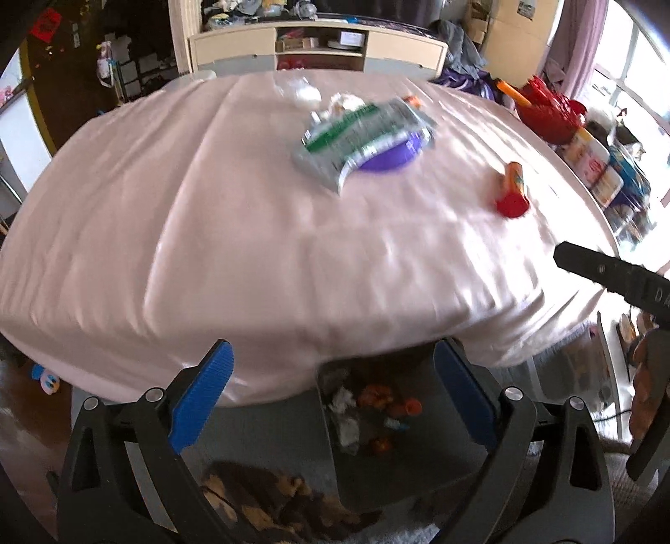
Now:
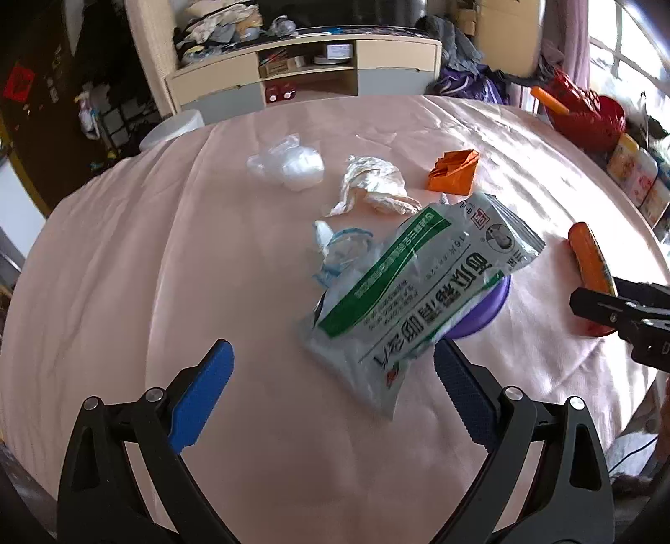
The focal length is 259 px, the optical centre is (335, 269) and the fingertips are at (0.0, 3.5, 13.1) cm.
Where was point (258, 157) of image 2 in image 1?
[281, 86]
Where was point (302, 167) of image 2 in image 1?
[308, 95]
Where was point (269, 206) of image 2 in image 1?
[283, 113]
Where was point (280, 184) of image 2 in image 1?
[292, 104]
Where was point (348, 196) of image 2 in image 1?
[332, 110]
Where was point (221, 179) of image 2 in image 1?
[250, 101]
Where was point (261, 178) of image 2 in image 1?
[280, 98]
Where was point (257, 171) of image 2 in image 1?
[279, 93]
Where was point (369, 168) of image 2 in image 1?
[347, 97]
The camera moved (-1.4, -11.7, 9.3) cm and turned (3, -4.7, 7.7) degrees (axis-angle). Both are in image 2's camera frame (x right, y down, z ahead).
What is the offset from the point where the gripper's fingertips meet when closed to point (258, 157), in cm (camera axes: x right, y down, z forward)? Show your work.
Match in image 1: (281, 86)
Lens distortion: too large to triangulate
Depth ~ 18.4 cm
Right of the camera ~ -6.1 cm
Down from the camera ~ -8.8 cm
Offset = (right, down, depth) - fingertips = (-6.1, -8.8, 18.4) - (0.0, 3.5, 13.1) = (-6.1, -12.3, 5.3) cm
Is that point where the fingertips would close? no
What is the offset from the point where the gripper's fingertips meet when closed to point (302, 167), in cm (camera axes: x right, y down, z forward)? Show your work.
Match in image 1: (308, 95)
Lens distortion: too large to triangulate
Depth ~ 18.6 cm
Right of the camera ~ -2.5 cm
Down from the camera ~ -7.8 cm
Offset = (right, down, depth) - fingertips = (-2.5, -7.8, 18.6) - (0.0, 3.5, 13.1) = (-2.5, -11.3, 5.5) cm
Is that point where the fingertips would close? no
